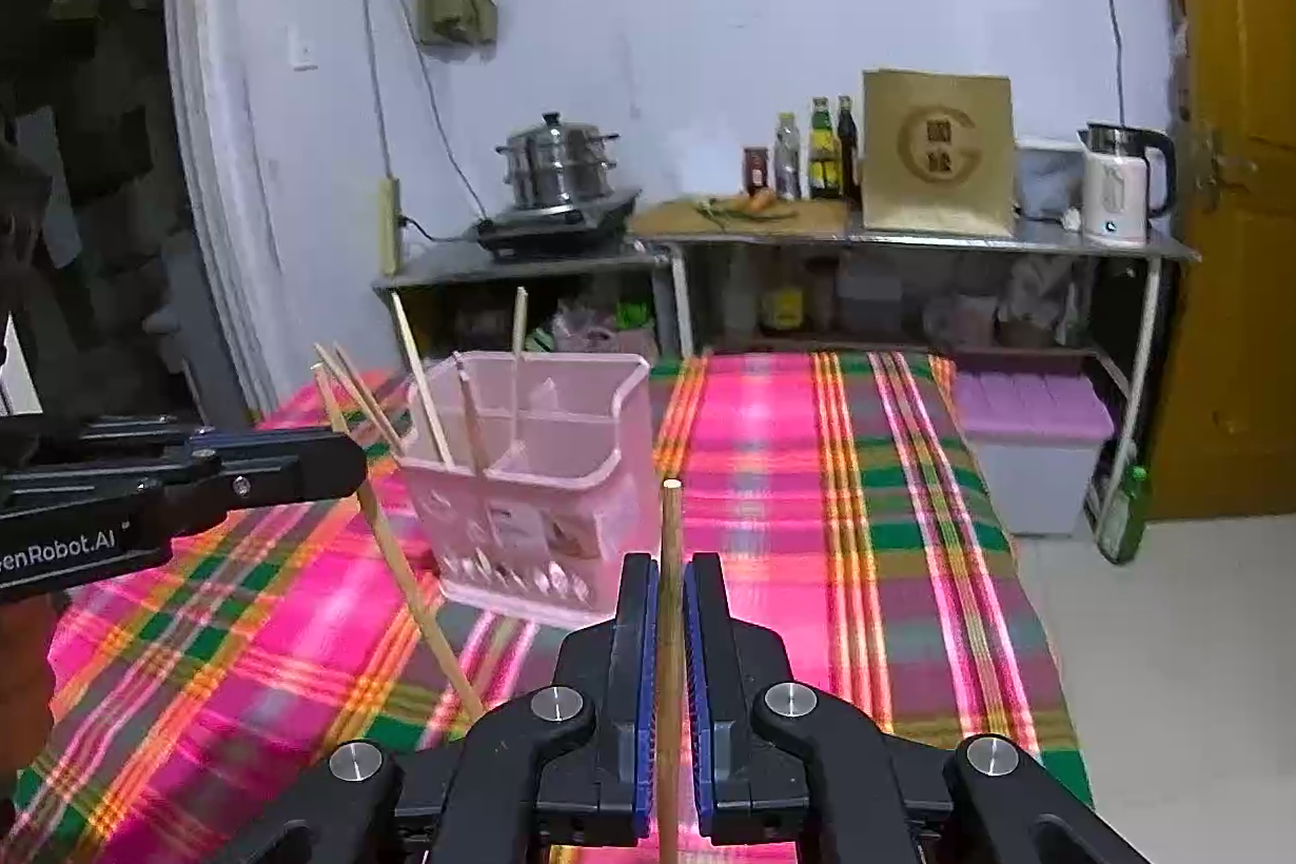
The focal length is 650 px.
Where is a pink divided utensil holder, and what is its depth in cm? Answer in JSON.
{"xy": [542, 484], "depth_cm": 33.0}
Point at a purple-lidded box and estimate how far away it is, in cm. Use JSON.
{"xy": [1038, 408], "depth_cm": 127.6}
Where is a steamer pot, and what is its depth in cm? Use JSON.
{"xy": [558, 157], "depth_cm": 136.9}
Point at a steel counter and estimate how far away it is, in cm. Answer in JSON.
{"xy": [930, 241], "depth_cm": 109.3}
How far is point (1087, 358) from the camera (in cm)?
138.2
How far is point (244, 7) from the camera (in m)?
0.921
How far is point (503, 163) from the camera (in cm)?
172.3
